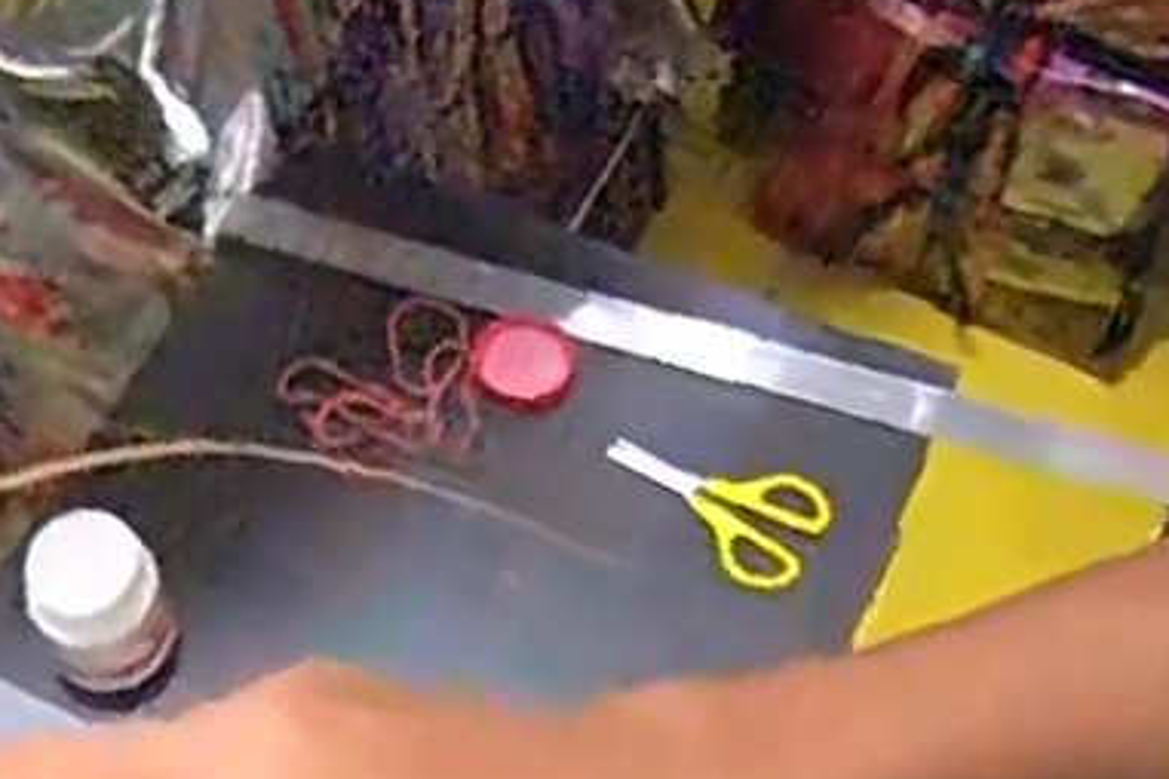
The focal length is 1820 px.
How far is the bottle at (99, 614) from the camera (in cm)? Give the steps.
Edges: (99, 509), (99, 697)
Actual size ~ 8.8 cm
Size in the image = 697 - 509 = 188 px
Depth = focal length * actual size / size in the image = 1820 * 8.8 / 188 = 85.2 cm
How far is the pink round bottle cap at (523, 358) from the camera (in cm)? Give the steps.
Edges: (469, 364), (576, 364)
Actual size ~ 5.7 cm
Size in the image = 576 - 469 = 107 px
Depth = focal length * actual size / size in the image = 1820 * 5.7 / 107 = 97.0 cm
